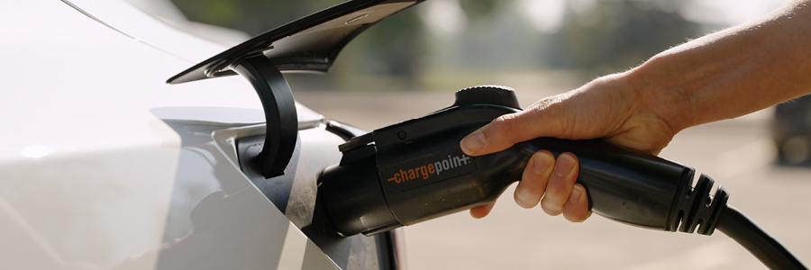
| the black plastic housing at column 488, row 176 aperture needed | 6.6 centimeters |
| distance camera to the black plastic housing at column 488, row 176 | 48.2 centimeters |
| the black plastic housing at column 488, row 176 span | 23.5 centimeters |
